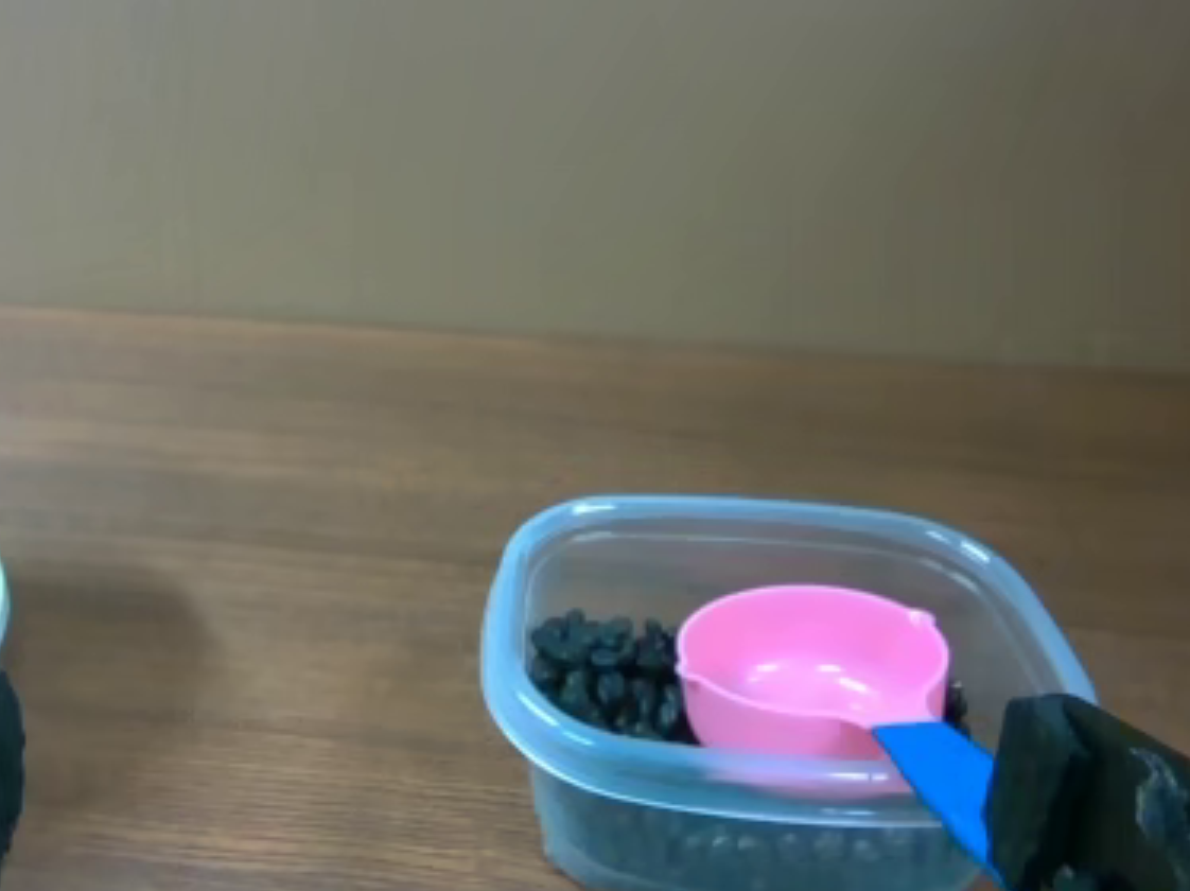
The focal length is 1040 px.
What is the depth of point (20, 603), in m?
0.390
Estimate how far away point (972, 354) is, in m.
0.639
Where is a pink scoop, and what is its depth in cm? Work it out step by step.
Position in the image: (812, 663)
Edges: (679, 673), (946, 673)
Apparent size = 946 - 679 = 267 px
Physical size ≈ 7.4 cm
Distance = focal length * physical size / apparent size = 1040 * 7.4 / 267 = 28.8 cm
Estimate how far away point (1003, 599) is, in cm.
30.7
